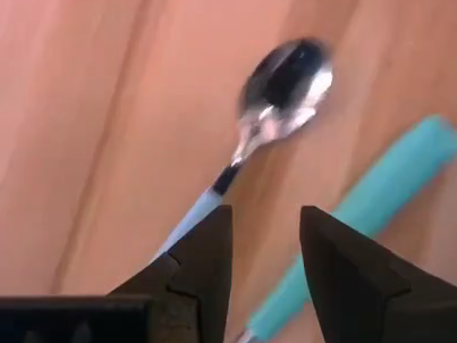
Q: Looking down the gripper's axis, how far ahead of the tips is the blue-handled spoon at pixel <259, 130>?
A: About 4.7 cm, forward only.
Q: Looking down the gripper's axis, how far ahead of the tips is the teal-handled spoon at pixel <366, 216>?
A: About 3.3 cm, forward only.
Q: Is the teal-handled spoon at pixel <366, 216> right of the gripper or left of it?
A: Confirmed: right.
